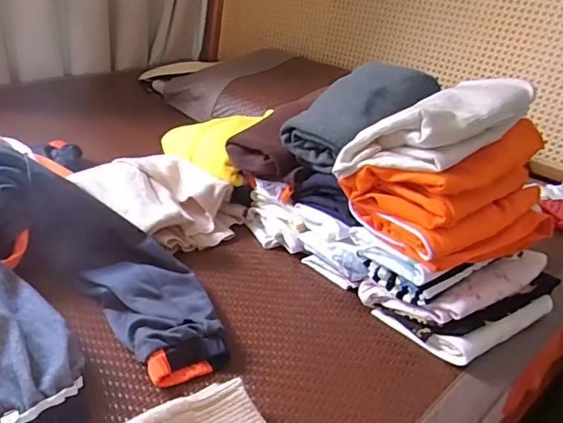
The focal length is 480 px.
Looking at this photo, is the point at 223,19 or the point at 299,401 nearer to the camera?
the point at 299,401

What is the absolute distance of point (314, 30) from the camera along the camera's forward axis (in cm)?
147.8

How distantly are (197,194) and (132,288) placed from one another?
0.227m

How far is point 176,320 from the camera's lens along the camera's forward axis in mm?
521

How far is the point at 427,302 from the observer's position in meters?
0.572

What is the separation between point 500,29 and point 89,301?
98.0 centimetres

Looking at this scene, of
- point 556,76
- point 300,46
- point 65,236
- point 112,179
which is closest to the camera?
point 65,236

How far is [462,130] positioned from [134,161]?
0.486 metres

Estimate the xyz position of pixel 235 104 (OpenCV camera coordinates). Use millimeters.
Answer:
(-111, -246, 1145)

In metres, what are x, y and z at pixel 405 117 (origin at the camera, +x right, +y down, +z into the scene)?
(0.128, -0.097, 0.543)

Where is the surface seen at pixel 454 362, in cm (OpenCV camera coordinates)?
(19.3, 17.2, 56.2)

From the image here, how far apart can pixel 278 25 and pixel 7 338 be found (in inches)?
51.83

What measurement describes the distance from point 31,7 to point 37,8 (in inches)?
0.59

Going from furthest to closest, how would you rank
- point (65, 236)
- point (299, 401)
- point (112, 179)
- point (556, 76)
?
point (556, 76), point (112, 179), point (65, 236), point (299, 401)

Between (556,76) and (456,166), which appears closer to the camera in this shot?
(456,166)

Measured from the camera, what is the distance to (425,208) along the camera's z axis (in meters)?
0.554

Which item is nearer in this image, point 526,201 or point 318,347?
point 318,347

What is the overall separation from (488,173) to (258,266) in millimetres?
312

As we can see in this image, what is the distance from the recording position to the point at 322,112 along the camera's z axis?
68.4 cm

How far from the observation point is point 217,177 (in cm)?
79.9

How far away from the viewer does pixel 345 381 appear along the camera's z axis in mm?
525

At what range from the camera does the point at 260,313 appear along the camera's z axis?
0.605 metres

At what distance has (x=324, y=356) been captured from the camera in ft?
1.815
